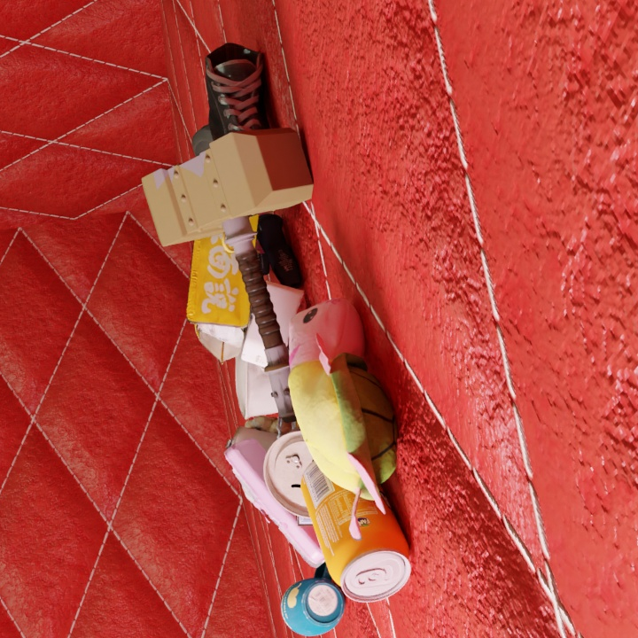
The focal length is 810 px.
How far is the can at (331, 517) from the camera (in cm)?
80.4
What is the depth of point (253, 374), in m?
1.175
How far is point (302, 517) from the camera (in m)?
1.051
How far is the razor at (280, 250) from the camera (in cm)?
110.7
